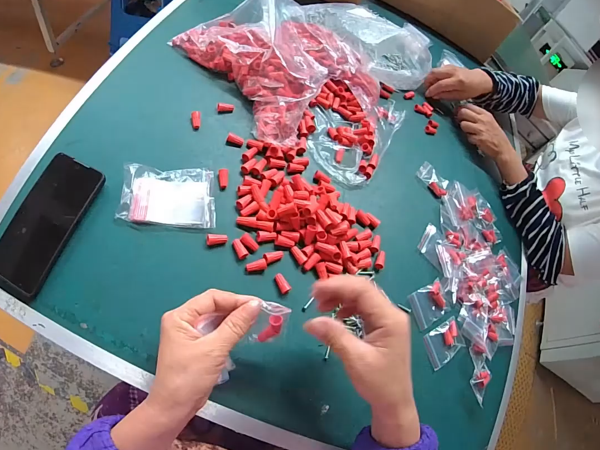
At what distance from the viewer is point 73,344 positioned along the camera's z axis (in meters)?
0.280

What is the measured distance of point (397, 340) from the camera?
0.255 meters

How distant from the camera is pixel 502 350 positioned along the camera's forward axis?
469mm

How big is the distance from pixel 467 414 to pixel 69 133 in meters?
0.670

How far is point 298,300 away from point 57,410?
1.064 metres

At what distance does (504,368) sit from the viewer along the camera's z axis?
1.513 feet

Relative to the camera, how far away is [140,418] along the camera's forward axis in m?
0.224

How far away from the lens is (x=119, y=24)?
3.928ft

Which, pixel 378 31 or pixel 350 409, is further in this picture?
pixel 378 31

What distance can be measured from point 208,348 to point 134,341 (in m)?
0.119

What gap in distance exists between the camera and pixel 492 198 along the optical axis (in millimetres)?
586

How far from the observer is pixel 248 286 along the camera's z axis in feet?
1.198

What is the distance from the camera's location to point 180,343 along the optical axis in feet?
0.791

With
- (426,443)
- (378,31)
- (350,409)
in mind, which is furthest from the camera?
(378,31)

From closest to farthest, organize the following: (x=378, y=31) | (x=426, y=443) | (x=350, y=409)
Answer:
(x=426, y=443) < (x=350, y=409) < (x=378, y=31)

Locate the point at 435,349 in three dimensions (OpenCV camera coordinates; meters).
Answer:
(0.190, 0.158, 0.415)

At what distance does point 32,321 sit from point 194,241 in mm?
204

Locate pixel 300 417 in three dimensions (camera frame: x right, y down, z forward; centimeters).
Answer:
(1.0, 20.8, 33.4)

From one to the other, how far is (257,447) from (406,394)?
204 mm

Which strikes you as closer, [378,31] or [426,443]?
[426,443]

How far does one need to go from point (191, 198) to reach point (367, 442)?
0.323 m

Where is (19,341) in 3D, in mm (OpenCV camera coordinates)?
(-984, 402, 865)
